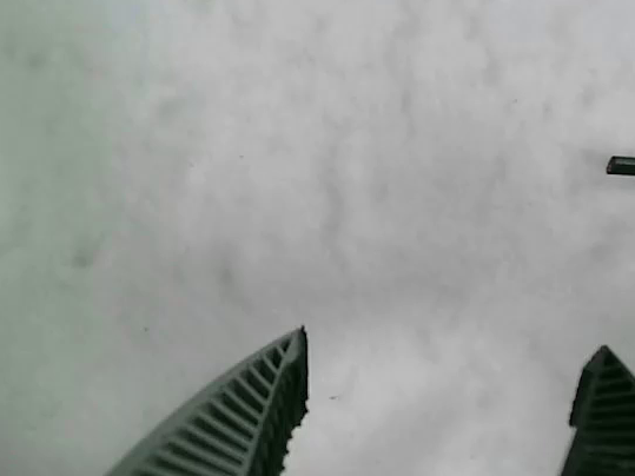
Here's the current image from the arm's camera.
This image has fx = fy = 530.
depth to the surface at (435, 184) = 0.15 m.
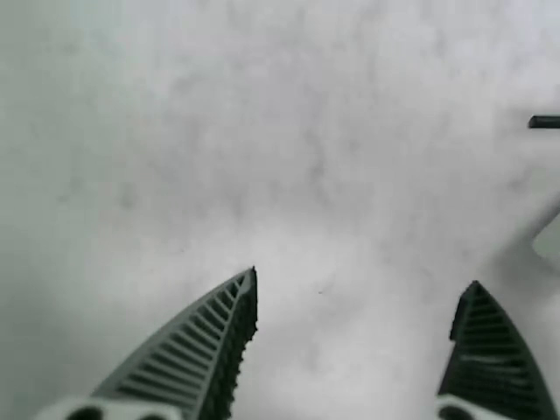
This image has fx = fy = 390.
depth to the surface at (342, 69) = 0.15 m.
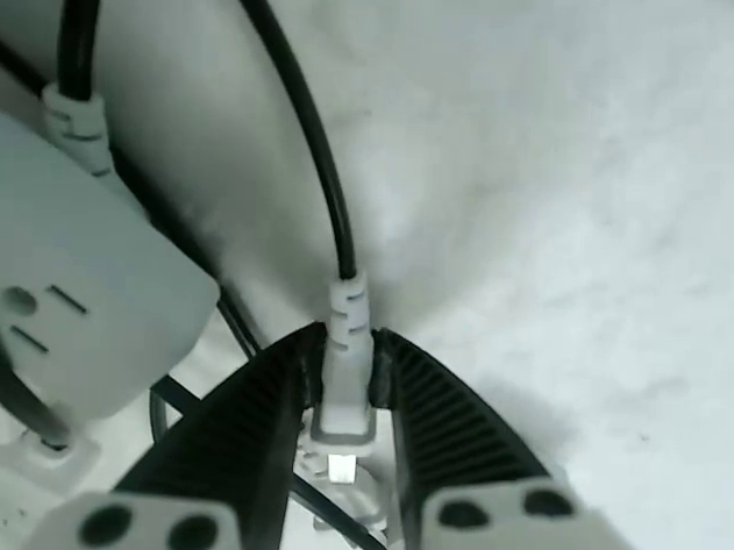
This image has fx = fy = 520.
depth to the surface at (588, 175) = 0.10 m.
